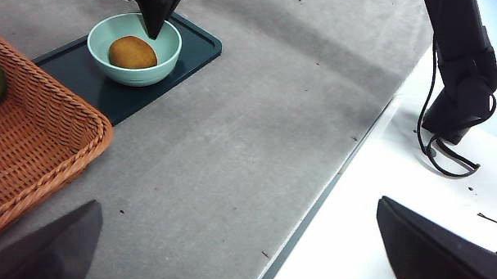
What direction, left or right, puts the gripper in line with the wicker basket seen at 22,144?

Left.

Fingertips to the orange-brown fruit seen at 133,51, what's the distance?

~16.5 inches.

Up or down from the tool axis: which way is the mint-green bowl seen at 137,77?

Down.

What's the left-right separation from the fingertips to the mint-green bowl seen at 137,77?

Left by 5.4 inches.

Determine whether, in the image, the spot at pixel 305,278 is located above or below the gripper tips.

Below.

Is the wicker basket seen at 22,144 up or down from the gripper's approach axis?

Down.

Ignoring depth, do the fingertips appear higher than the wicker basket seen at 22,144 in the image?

No.

